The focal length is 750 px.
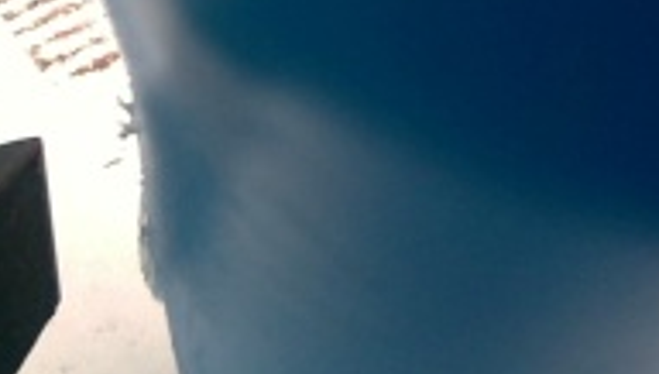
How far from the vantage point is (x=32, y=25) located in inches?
9.77

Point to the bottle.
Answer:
(554, 60)

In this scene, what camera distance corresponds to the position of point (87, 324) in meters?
0.173

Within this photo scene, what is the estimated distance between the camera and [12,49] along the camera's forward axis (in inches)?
9.43

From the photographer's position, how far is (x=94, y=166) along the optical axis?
20.5 cm

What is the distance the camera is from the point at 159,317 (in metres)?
0.174

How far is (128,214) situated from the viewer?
0.194 m

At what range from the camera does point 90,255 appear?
185 mm
